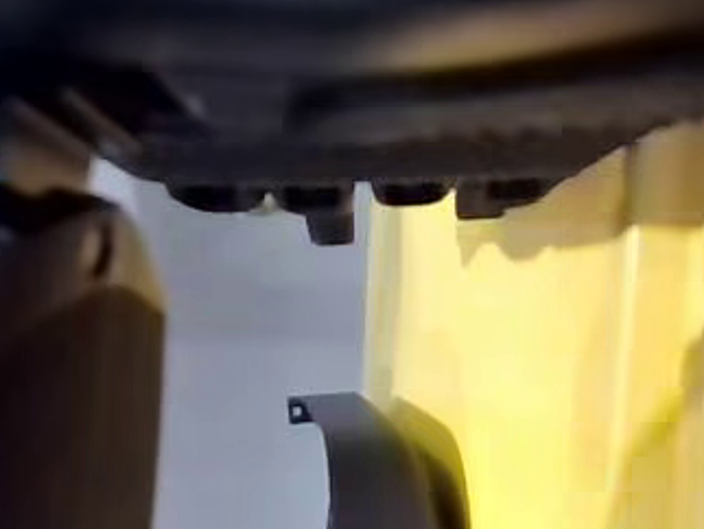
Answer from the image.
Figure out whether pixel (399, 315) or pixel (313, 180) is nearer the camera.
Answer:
Pixel (313, 180).
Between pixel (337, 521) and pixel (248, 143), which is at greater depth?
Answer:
Pixel (337, 521).
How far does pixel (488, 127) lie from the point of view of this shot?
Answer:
2.6 inches.
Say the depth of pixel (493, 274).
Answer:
5.5 inches.
